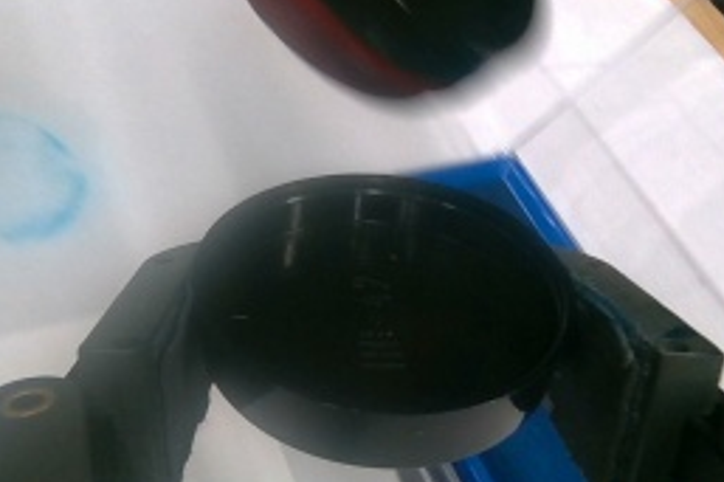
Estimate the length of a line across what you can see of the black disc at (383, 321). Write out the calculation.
Actual span ≈ 4.9 cm
Opposite edges: (189, 305), (565, 337)
Span in the image = √((565 - 189)² + (337 - 305)²) = 377 px
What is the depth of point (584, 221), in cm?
24.0
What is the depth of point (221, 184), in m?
0.19
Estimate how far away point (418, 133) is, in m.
0.23
